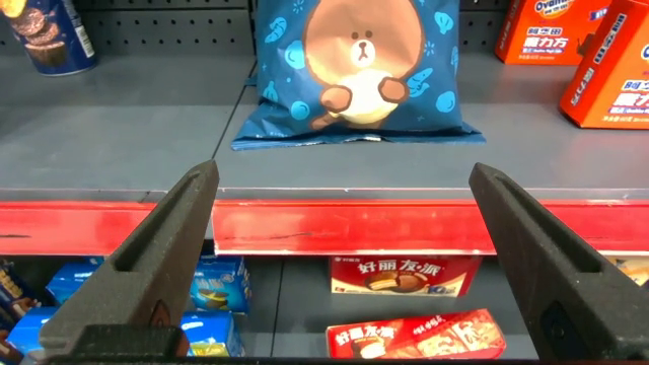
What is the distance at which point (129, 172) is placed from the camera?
0.263 meters

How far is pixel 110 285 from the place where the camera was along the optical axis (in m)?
0.070

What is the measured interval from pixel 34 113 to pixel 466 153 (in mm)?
430

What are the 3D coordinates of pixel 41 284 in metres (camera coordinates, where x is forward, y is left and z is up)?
(0.590, 0.511, -0.186)

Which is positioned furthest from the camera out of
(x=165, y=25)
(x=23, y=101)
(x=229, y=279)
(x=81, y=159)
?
(x=229, y=279)

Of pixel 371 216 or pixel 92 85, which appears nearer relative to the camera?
pixel 371 216

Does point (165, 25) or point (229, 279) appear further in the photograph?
point (229, 279)

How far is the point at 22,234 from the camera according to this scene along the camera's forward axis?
0.248 meters

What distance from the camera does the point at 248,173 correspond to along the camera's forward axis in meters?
0.254

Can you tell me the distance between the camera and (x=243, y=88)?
1.235 ft

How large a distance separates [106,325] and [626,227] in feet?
1.001

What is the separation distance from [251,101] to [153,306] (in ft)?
0.983

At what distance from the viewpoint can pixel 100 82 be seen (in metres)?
0.398

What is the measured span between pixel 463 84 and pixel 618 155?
0.169m

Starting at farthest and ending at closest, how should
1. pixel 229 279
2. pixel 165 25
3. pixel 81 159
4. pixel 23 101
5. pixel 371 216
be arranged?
pixel 229 279, pixel 165 25, pixel 23 101, pixel 81 159, pixel 371 216

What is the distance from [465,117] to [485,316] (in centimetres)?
30.9

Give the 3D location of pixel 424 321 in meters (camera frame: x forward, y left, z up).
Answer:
(0.464, -0.142, -0.199)

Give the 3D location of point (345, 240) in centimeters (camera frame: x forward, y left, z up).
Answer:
(23.7, -1.5, -4.3)

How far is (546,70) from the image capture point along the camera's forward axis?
0.417 meters

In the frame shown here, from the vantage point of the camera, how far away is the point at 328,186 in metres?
0.241

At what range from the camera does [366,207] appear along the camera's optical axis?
0.229 metres

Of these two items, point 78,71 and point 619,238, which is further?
point 78,71

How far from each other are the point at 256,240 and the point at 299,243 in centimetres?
3.2
